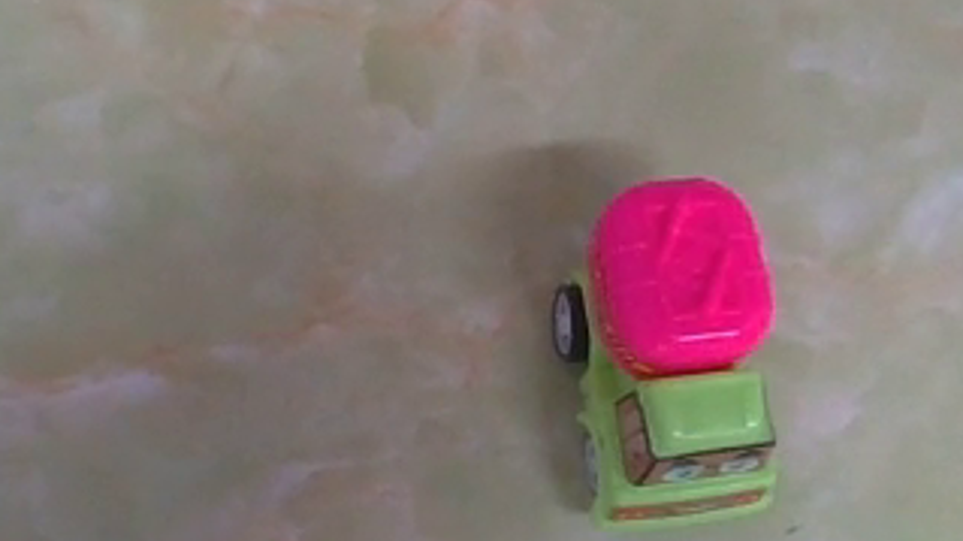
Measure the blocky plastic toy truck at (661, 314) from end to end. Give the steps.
Physical span ≈ 5.3 cm
Edge pixels: (659, 183), (666, 524)
Span in the image = √((666 − 659)² + (524 − 183)²) = 341 px
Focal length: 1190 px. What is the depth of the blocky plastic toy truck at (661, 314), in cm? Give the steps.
Depth = focal length × physical span / span in the image = 1190 × 5.3 / 341 = 18.5 cm
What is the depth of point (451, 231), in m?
0.207
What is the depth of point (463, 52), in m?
0.216
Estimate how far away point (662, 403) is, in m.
0.173
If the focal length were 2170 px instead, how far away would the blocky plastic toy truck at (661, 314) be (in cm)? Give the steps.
Depth = focal length × physical span / span in the image = 2170 × 5.3 / 341 = 33.7 cm
